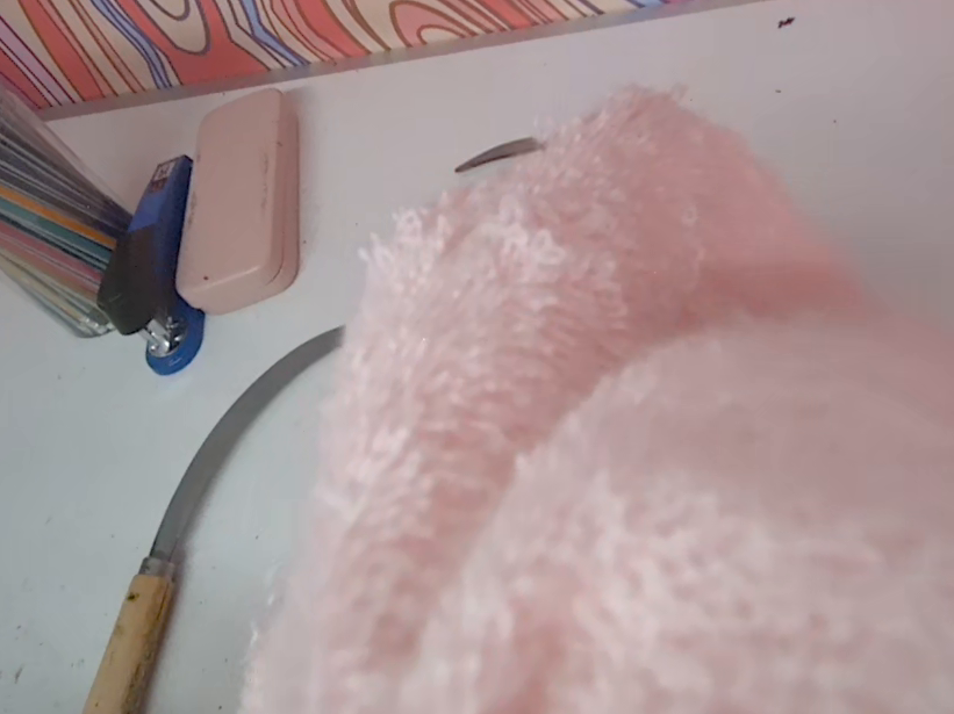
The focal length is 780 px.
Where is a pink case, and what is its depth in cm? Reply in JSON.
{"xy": [234, 266], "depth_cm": 47.3}
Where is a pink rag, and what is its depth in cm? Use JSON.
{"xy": [791, 634], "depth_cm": 4.7}
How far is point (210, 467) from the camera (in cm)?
42.9
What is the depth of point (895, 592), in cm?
4.7
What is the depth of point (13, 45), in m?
0.708
